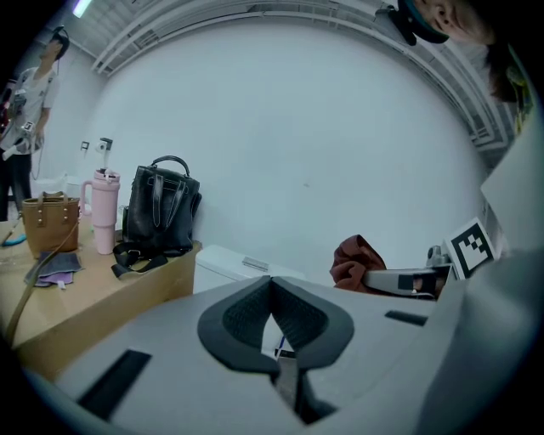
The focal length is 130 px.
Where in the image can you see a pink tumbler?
(104,212)

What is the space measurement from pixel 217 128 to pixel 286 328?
2.441ft

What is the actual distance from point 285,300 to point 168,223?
45.2cm

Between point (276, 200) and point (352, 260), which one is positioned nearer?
point (352, 260)

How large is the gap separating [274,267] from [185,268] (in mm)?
373

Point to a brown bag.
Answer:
(51, 225)

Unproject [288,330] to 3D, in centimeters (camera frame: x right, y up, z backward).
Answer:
(1.4, -9.2, -8.2)

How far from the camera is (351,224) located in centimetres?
51.8

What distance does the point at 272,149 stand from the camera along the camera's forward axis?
0.522m

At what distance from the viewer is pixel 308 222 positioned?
1.736ft

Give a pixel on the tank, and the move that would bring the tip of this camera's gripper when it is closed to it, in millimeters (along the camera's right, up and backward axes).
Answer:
(241, 263), offset (-101, -97, -275)

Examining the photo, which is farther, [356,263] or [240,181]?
[240,181]

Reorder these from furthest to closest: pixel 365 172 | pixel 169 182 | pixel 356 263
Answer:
1. pixel 365 172
2. pixel 169 182
3. pixel 356 263

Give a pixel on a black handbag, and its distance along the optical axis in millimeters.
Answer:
(161, 209), 337 millimeters

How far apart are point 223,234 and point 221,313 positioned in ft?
1.770

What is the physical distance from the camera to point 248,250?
552mm

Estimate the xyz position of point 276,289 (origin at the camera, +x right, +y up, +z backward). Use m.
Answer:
(0.004, -0.058, -0.094)

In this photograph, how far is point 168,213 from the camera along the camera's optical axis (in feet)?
1.185

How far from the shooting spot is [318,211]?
52.4 cm

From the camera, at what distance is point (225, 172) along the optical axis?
54.2cm

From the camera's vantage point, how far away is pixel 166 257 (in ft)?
1.182
